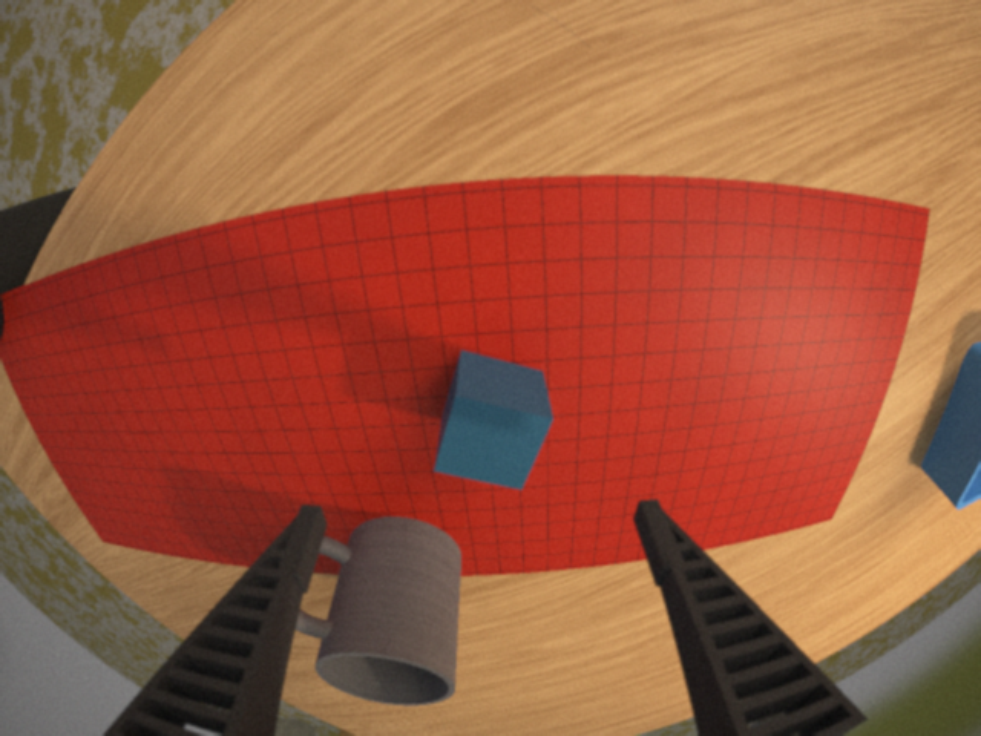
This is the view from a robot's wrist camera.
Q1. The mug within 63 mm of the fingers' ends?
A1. No

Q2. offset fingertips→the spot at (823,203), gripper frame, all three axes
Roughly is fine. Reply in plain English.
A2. Travel 148 mm to the right, 93 mm up and 67 mm forward.

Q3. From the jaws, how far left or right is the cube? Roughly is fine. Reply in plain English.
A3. About 5 mm to the right, I think.

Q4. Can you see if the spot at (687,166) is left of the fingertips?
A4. No

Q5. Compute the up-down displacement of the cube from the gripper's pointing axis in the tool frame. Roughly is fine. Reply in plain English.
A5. Moving 12 mm up aligns it.

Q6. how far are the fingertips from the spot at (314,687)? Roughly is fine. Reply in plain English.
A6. About 405 mm straight-line.

